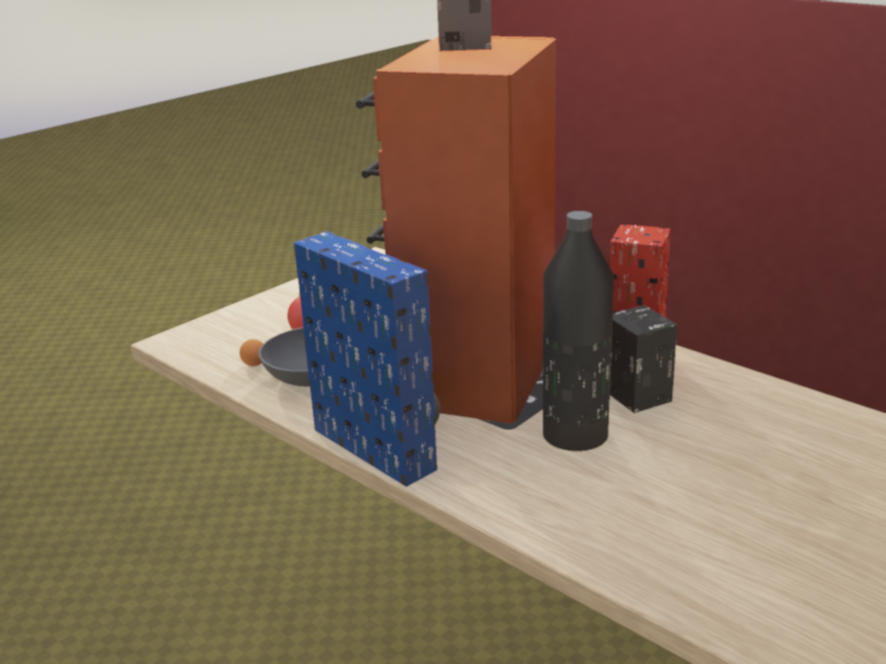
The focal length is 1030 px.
What's the depth of the box at x=368, y=354 in this frame?
Answer: Roughly 126 cm
In this picture, how far from the camera is the ball at x=250, y=352?
Answer: Roughly 158 cm
Distance of the bottle at x=577, y=340 from the lens?
Answer: Roughly 128 cm
what is distance of the spot at pixel x=436, y=464 to the camera
Answer: Roughly 132 cm
So how far away from us is the spot at pixel x=421, y=264 in this picture?
Answer: Roughly 136 cm
Say the depth of the spot at pixel x=581, y=470.
Answer: Roughly 131 cm
Assess if the spot at pixel x=391, y=455 is at a larger distance from the camera than the spot at pixel x=627, y=194.
Answer: No
What's the depth of the spot at pixel x=197, y=645 in this frame?
Answer: Roughly 201 cm
